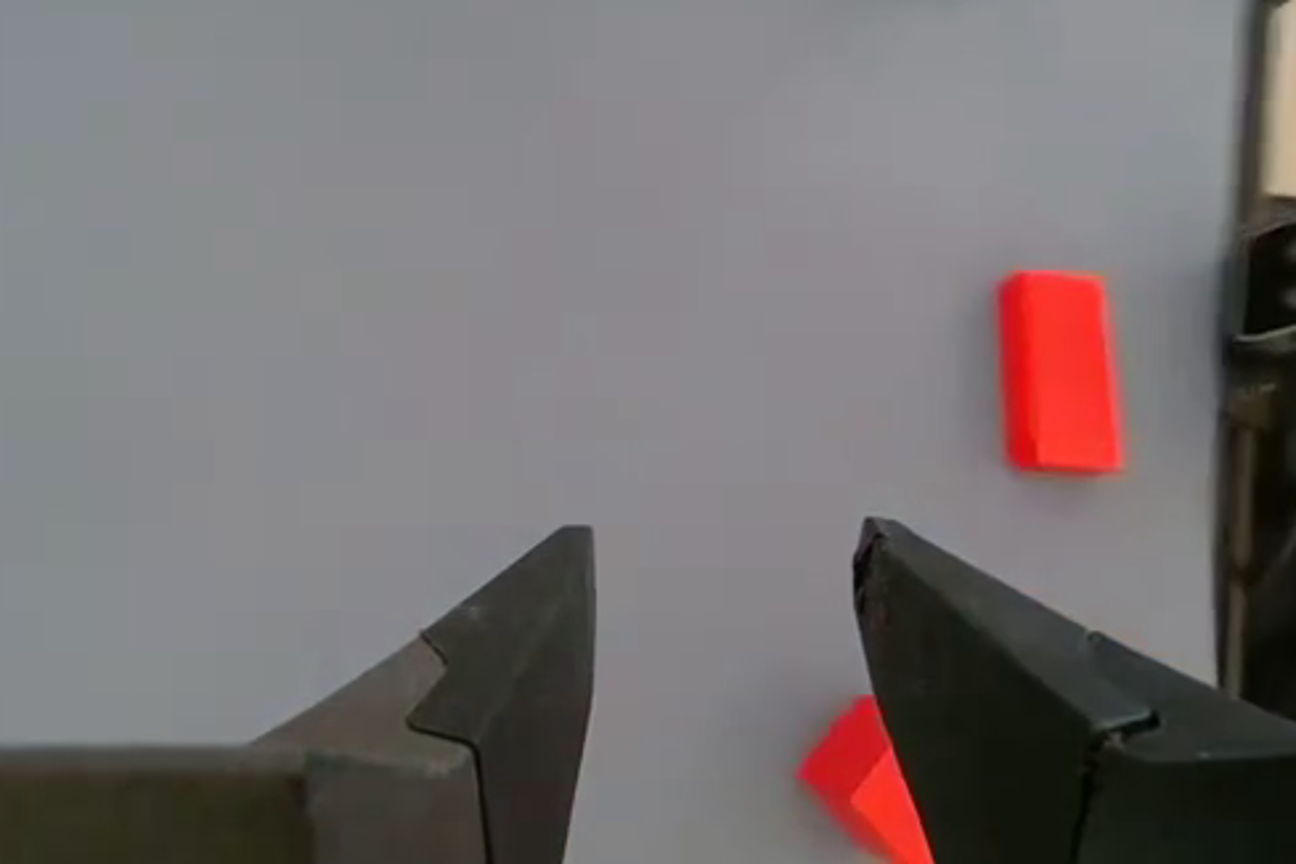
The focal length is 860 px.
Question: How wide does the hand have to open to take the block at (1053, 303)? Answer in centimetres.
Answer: Just about 3.3 centimetres.

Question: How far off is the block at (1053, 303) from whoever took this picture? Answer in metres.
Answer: Somewhere near 0.257 metres.

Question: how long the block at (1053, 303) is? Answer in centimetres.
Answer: Approximately 6.1 centimetres.

